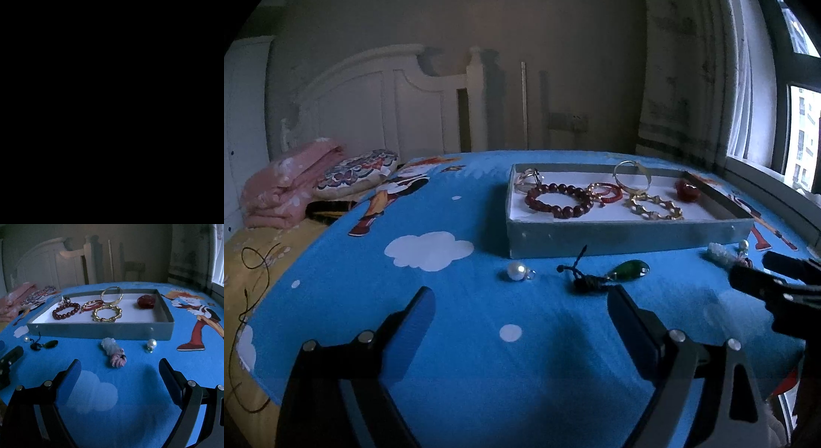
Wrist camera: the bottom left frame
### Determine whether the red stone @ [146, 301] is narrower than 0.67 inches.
Nope.

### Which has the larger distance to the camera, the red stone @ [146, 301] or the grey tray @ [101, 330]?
The red stone.

